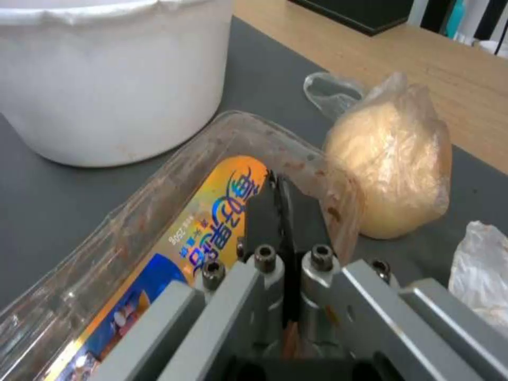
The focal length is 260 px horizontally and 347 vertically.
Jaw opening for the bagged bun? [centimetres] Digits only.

6.5

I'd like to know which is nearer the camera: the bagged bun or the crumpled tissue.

crumpled tissue

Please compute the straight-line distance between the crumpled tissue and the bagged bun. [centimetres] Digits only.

5.7

